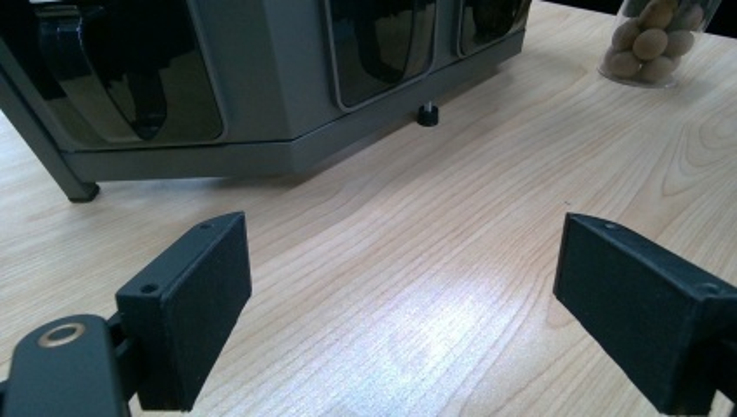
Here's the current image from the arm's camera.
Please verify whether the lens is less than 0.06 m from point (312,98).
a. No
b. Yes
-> a
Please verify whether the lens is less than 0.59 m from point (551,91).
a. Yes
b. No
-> a
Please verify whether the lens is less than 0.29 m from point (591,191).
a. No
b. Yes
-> b
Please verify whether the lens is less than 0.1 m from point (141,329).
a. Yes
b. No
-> a
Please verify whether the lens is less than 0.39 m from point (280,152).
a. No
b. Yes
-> b
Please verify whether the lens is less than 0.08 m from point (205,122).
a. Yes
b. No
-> b
